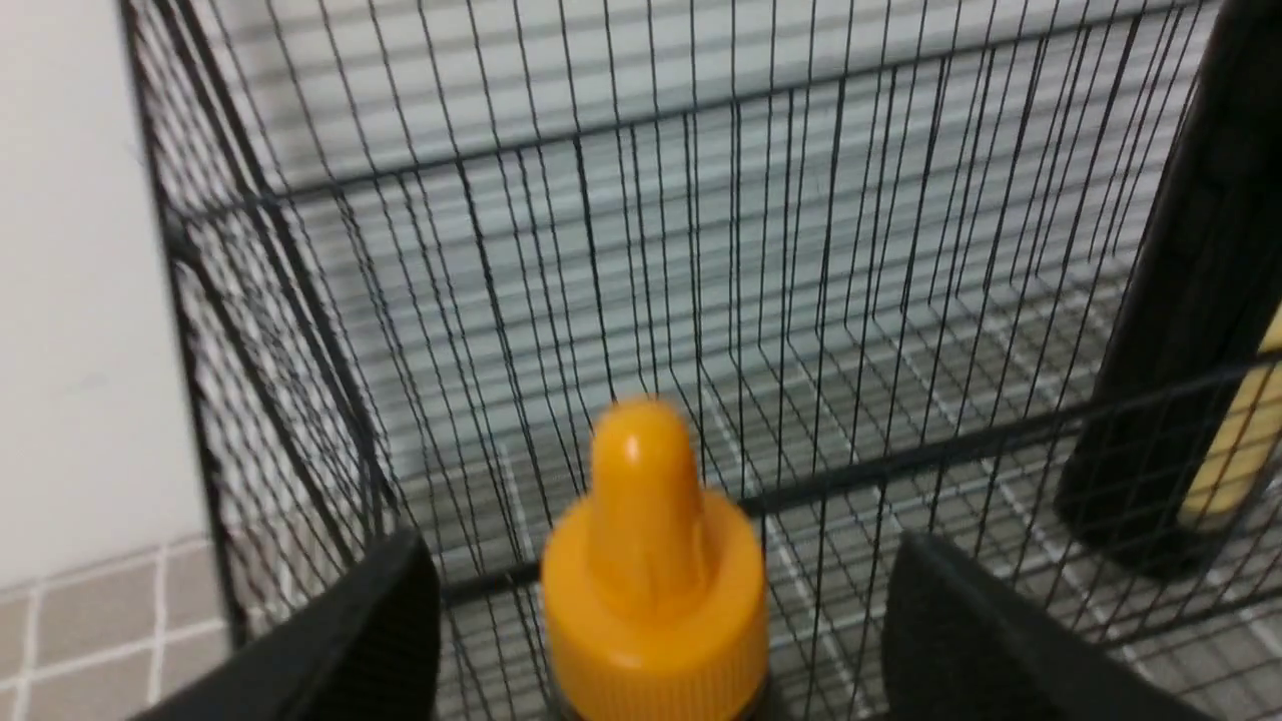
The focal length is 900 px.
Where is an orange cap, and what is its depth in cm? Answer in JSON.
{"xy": [651, 562], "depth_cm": 11.2}
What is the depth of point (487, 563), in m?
0.360
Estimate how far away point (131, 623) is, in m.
0.349
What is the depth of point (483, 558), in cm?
36.2
